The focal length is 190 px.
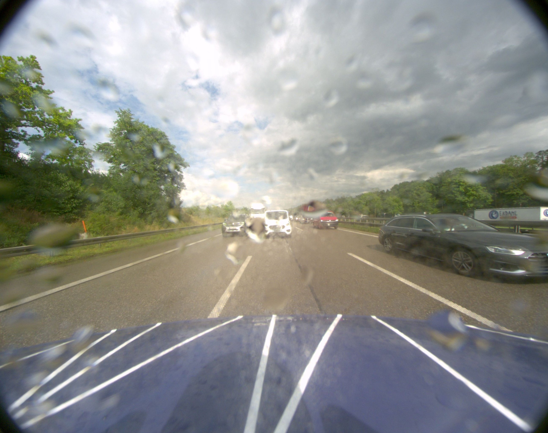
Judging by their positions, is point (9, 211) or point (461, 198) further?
point (461, 198)

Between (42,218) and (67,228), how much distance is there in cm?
123

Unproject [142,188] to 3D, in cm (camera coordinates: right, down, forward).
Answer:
(-1284, -289, 1861)

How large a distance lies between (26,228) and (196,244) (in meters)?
7.59

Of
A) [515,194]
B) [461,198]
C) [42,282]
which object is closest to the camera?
[42,282]

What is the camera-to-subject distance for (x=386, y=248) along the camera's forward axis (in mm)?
7327

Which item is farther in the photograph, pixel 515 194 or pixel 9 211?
pixel 515 194

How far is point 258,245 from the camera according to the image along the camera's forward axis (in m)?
10.7

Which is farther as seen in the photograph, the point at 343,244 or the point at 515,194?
the point at 515,194

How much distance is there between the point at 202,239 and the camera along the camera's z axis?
14.7 meters

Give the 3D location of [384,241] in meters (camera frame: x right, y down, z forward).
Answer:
(4.28, 0.89, 7.51)

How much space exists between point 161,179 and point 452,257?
25890 millimetres

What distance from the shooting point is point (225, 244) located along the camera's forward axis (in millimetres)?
11758

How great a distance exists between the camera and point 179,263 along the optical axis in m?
7.05

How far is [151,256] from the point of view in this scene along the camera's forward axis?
8738 millimetres

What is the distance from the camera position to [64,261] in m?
7.47

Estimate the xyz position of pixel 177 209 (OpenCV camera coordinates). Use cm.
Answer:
(-1393, -127, 2743)

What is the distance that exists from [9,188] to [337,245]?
57.9ft

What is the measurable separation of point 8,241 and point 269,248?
36.9ft

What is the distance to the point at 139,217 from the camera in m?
19.1

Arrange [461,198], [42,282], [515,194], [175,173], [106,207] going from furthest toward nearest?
[515,194] → [461,198] → [175,173] → [106,207] → [42,282]

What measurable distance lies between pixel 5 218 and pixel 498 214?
73.7m

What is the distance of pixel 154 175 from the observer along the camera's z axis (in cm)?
2001
